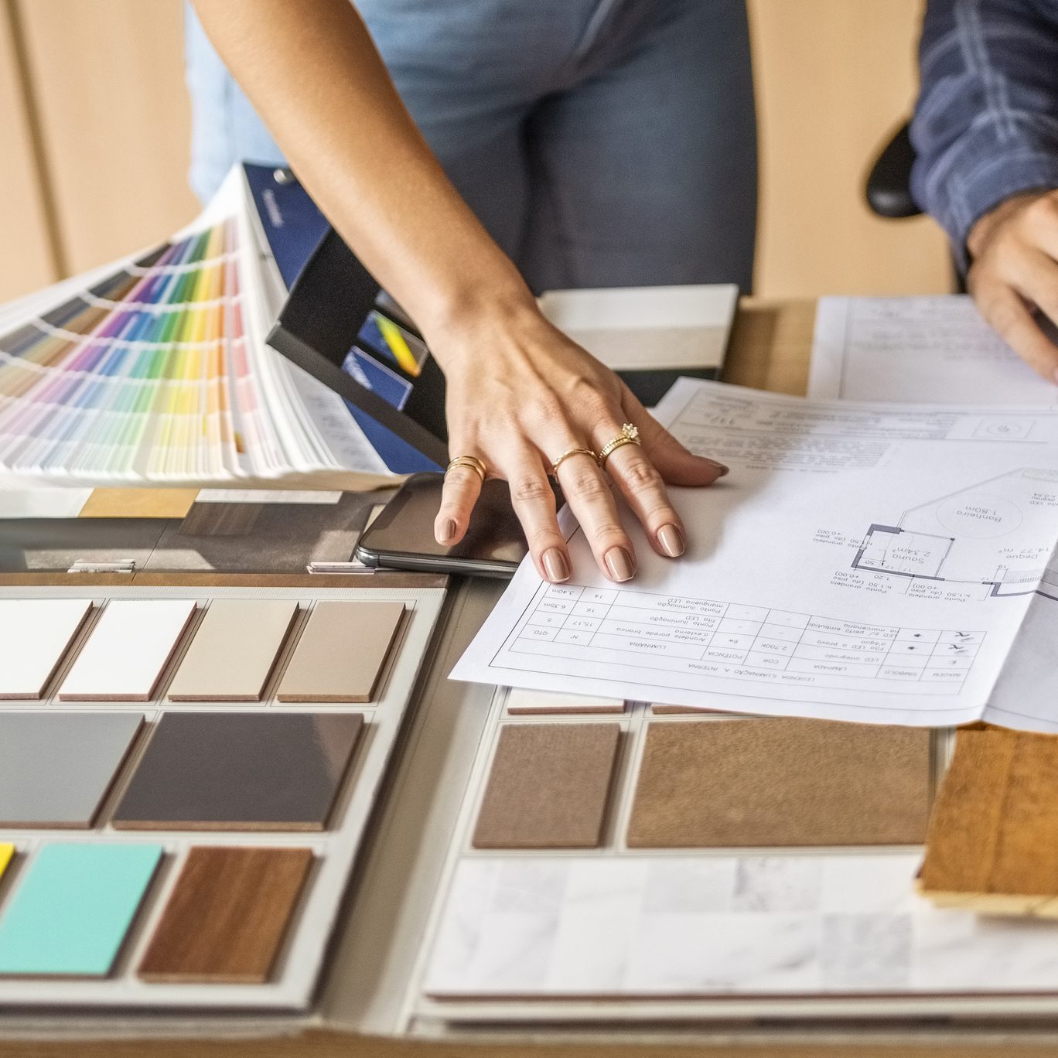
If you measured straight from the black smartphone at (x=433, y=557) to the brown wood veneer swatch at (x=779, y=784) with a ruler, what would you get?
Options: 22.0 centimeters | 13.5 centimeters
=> 22.0 centimeters
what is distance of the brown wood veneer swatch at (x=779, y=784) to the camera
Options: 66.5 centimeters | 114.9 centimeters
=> 66.5 centimeters
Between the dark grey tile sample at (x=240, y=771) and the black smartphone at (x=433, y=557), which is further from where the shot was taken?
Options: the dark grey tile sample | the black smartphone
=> the black smartphone
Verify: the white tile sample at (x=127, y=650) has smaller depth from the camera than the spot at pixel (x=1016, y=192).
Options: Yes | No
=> Yes
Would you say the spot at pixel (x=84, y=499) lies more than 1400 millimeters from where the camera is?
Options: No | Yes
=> No
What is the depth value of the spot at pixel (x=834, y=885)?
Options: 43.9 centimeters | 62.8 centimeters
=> 62.8 centimeters
